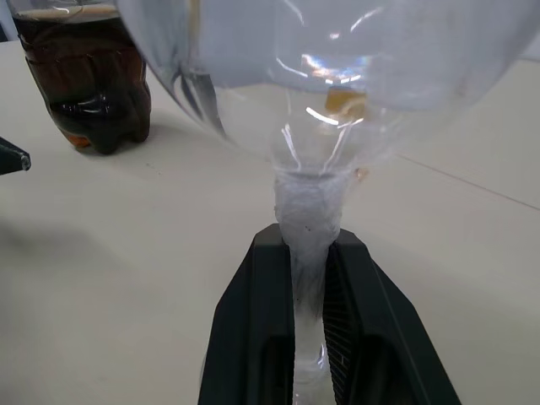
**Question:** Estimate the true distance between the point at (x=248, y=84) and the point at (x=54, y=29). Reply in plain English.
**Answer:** They're about 16.4 centimetres apart.

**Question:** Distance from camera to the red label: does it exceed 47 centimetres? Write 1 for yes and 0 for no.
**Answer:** I can't answer that: there isn't a red label in the photo.

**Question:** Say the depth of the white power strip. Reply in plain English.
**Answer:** This photo doesn't show any white power strip.

